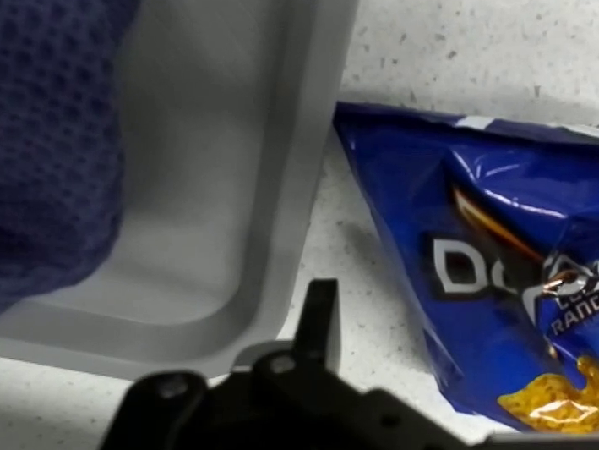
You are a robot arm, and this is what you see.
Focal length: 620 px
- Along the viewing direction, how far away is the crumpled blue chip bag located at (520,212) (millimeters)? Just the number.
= 155
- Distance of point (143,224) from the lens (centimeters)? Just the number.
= 23.6
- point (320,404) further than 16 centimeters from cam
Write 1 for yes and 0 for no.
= 0
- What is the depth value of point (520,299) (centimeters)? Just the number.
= 17.1
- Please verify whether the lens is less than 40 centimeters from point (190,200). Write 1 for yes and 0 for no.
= 1
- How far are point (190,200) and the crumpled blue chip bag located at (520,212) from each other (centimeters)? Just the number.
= 11.9
